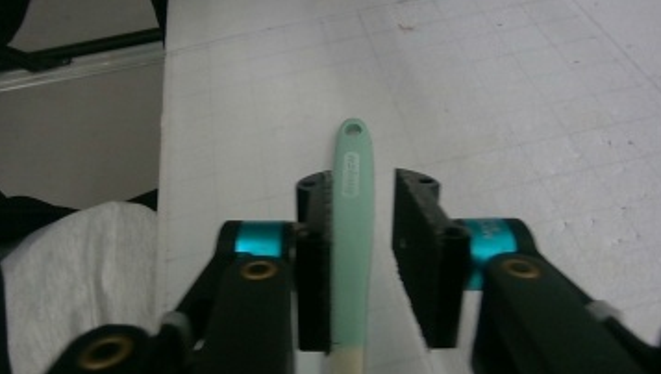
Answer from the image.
Checking pixel (156, 265) against pixel (112, 39), the farther from the camera turns out to be pixel (112, 39).
Checking pixel (232, 174) against the slim spatula located at (350, 237), the farther from the camera turns out to be pixel (232, 174).
Checking pixel (49, 306) against pixel (498, 208), the farther from the camera turns out to be pixel (49, 306).
Pixel (173, 106) lies at roughly 21.9 cm from the camera.
Pixel (460, 74) sits 21.4 cm from the camera.
In the real scene, the slim spatula located at (350, 237) and pixel (460, 74) are separated by 11.4 cm, point to point.
